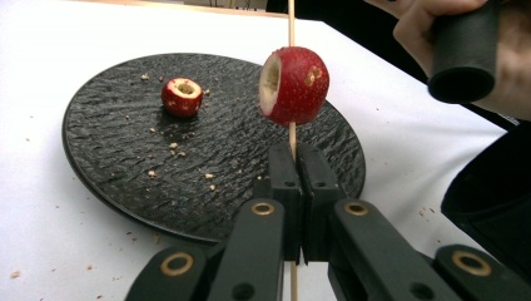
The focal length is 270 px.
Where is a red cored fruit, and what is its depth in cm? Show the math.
Location: (293, 75)
Opposite edges: (294, 47), (294, 122)
Apparent size = 122 - 47 = 75 px
Actual size ≈ 2.4 cm
Distance = focal length * actual size / apparent size = 270 * 2.4 / 75 = 8.6 cm
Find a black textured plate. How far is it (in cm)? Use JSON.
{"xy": [120, 129], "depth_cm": 17.5}
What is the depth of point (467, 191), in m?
0.16
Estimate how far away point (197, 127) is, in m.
0.20
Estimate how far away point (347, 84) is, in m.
0.37
